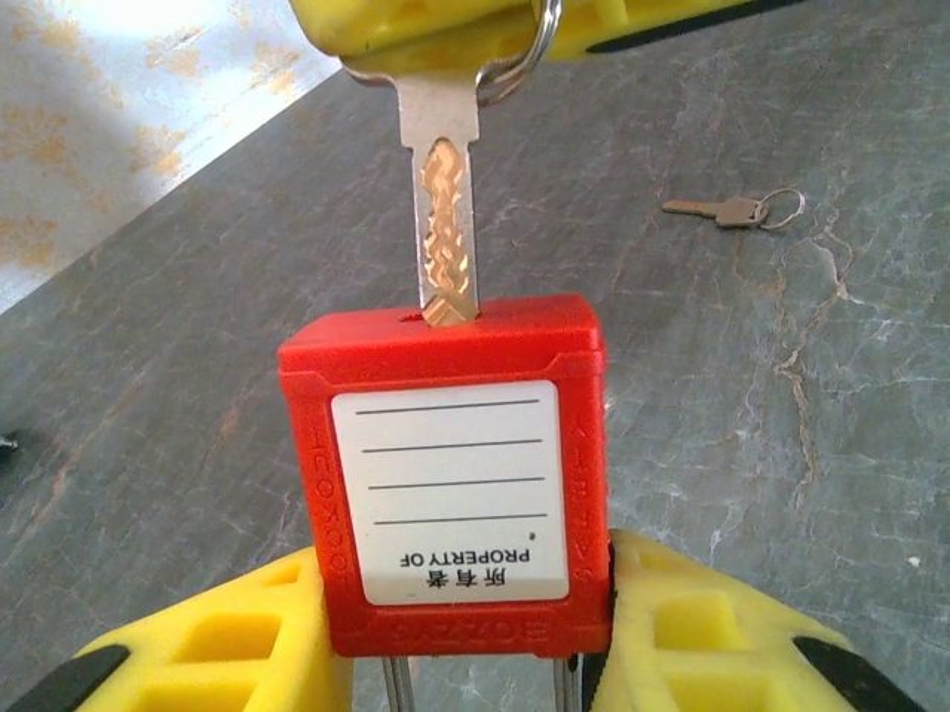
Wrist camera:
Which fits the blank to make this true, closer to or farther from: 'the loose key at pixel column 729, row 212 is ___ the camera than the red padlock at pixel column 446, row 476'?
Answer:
farther from
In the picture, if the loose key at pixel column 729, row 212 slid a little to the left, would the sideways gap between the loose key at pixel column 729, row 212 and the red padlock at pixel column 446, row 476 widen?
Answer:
no
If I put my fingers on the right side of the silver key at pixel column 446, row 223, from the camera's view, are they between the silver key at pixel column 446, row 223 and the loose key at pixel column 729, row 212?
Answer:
yes
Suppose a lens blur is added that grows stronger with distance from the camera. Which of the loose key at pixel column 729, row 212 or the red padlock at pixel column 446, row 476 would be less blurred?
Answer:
the red padlock
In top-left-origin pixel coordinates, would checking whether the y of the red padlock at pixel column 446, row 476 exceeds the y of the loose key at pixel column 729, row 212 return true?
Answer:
yes
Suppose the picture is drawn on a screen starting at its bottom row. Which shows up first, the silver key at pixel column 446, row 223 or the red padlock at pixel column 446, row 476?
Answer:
the red padlock
